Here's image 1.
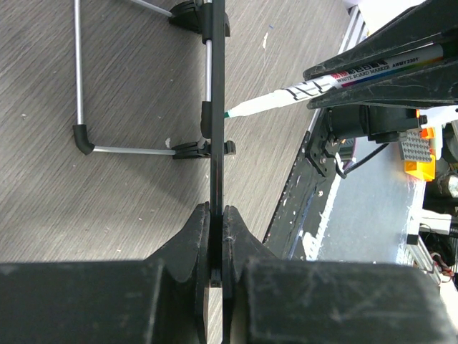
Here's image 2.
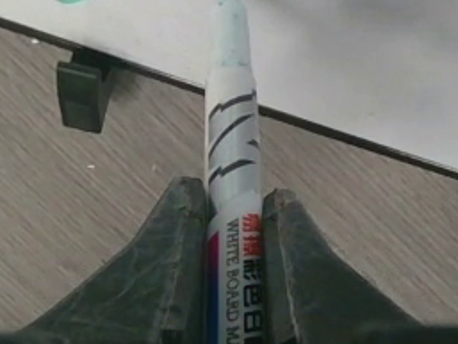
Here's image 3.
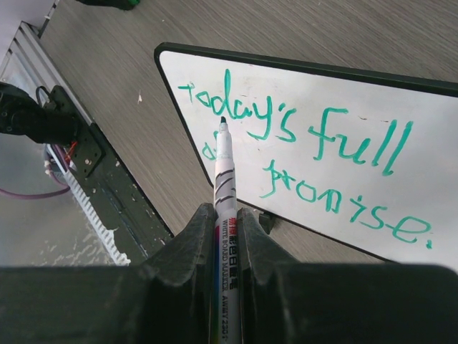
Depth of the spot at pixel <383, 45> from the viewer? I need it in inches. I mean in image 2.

About 7.0 inches

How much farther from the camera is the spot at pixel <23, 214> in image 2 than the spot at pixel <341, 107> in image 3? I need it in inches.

3.9 inches

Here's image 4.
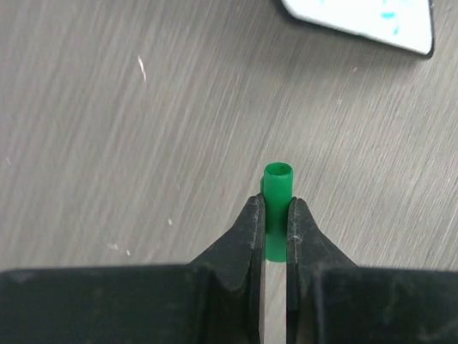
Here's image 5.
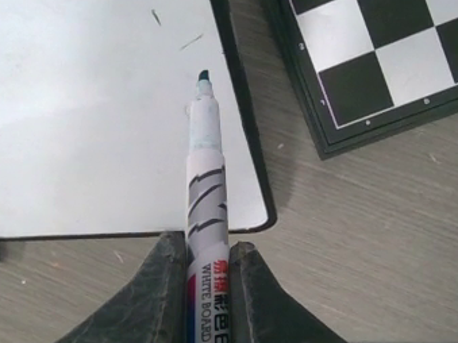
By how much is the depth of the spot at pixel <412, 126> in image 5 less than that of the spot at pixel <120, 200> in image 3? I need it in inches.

7.2 inches

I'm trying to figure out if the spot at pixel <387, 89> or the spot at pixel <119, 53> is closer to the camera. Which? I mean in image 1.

The spot at pixel <387, 89>

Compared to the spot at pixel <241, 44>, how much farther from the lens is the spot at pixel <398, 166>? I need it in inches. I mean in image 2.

About 4.3 inches

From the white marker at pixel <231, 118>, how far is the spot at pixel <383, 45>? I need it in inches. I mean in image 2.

About 2.2 inches

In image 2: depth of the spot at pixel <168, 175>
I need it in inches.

About 11.0 inches

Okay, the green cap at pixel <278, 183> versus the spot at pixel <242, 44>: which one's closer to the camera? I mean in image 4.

The green cap at pixel <278, 183>

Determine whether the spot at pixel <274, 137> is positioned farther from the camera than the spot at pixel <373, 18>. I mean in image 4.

Yes

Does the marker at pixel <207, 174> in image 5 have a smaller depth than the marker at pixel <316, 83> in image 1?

Yes

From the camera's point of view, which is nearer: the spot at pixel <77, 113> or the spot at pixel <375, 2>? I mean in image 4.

The spot at pixel <375, 2>

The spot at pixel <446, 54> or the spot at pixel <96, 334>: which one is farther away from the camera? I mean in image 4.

The spot at pixel <446, 54>

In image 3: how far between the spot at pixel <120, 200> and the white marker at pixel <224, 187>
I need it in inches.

About 17.1 inches

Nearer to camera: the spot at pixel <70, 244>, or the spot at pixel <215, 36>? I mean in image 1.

The spot at pixel <215, 36>

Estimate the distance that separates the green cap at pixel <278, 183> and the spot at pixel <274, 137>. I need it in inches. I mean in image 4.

About 9.4 inches

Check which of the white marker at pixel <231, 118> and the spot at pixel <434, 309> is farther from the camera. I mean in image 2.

The spot at pixel <434, 309>

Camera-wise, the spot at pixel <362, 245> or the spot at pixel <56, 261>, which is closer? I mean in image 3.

The spot at pixel <362, 245>

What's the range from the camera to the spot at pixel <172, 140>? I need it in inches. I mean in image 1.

About 12.8 inches

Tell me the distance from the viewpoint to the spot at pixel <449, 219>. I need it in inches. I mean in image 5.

About 14.5 inches

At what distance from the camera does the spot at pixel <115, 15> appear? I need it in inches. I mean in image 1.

About 11.3 inches

